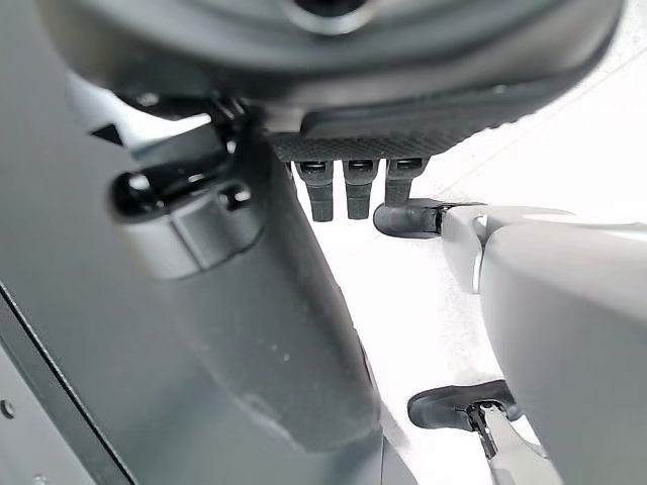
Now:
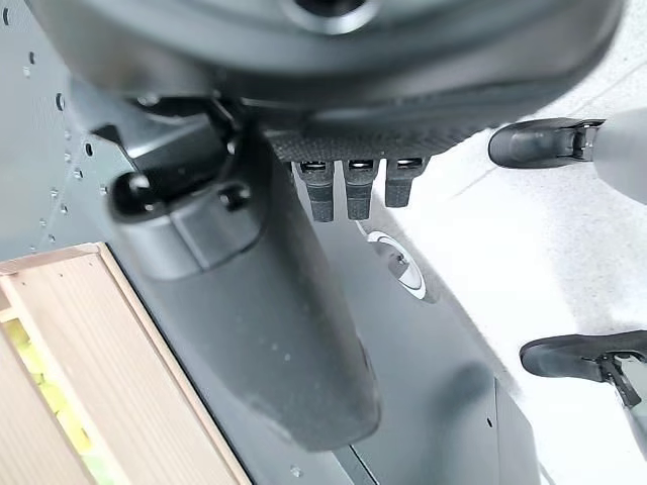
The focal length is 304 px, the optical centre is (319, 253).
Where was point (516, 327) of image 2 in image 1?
[403, 381]
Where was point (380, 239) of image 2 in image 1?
hidden
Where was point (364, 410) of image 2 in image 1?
on the gripper
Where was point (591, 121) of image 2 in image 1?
[449, 205]
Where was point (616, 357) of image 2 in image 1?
[481, 406]
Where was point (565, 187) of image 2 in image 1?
[435, 255]
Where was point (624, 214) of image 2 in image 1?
[480, 280]
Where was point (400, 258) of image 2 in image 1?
hidden
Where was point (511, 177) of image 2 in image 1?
[393, 244]
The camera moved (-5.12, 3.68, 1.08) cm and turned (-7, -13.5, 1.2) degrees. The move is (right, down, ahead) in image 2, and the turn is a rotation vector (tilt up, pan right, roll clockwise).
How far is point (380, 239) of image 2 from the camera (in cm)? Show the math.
Same point in image 1: hidden, so can't triangulate
Estimated depth ≈ 57.4 cm
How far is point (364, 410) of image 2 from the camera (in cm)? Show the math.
Same point in image 1: it moves with the camera, so can't triangulate
Estimated depth ≈ 10.2 cm
